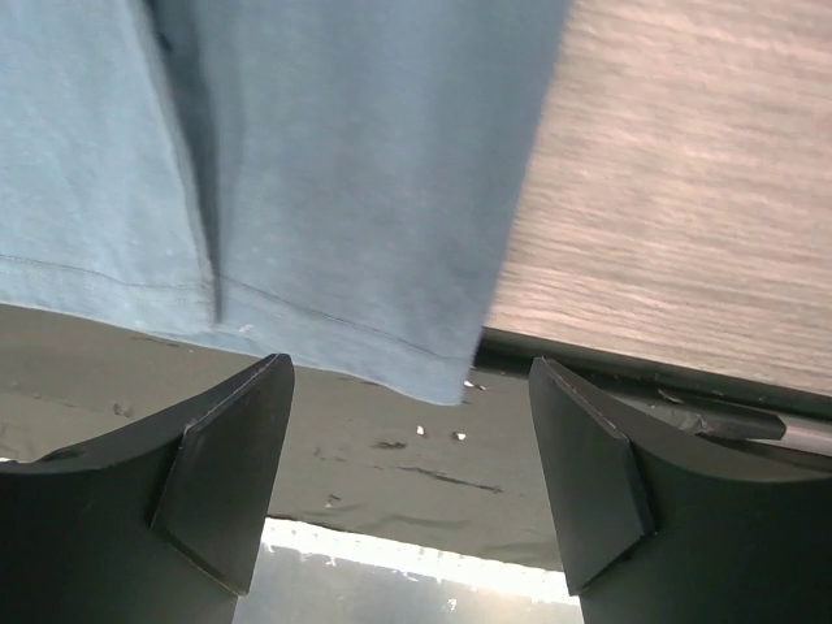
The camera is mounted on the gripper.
Please estimate how far the hem at 349,333 lies ahead of the gripper tips along its pointing axis. (in centimetres) Number only.
=> 4.6
Side offset from my fingertips to the hem at 349,333? (in centimetres) Number only. Count left as positive.
=> 2.6
